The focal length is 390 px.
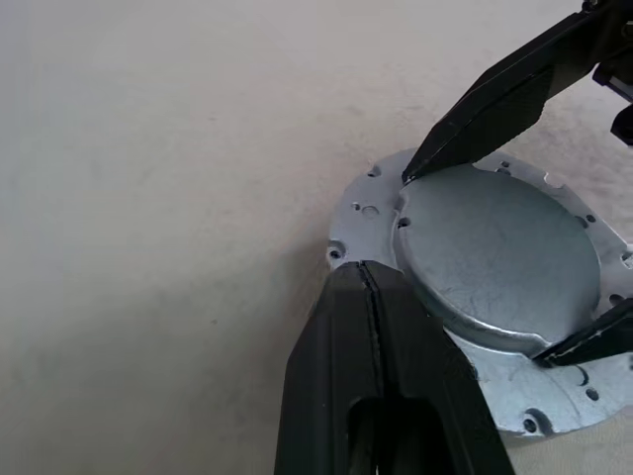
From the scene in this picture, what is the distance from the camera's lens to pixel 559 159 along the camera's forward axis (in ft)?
0.630

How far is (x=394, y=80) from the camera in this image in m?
0.219

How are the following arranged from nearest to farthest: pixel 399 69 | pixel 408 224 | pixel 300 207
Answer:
pixel 408 224 < pixel 300 207 < pixel 399 69

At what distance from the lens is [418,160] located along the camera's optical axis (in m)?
0.122

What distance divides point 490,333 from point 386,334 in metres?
0.047

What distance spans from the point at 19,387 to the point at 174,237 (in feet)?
0.213

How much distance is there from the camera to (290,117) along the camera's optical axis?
19.5 cm

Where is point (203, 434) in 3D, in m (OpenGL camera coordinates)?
(-0.032, -0.054, -0.107)

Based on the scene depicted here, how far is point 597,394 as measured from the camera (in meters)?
0.097

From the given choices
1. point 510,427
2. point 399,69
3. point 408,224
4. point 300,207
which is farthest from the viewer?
point 399,69

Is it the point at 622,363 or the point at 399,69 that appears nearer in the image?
the point at 622,363

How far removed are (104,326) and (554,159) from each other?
0.695ft

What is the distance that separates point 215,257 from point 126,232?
0.036 m

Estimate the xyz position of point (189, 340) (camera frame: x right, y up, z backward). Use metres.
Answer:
(-0.041, -0.032, -0.123)

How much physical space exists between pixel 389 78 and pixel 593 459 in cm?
19.6

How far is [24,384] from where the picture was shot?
0.362ft

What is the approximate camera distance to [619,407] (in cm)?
9.5

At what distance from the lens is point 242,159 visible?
17.3 cm

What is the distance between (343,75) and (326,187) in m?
0.087

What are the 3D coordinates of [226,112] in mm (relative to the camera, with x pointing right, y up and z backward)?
(-45, 64, -189)

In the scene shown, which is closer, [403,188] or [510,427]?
[510,427]

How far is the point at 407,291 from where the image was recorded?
0.083 m
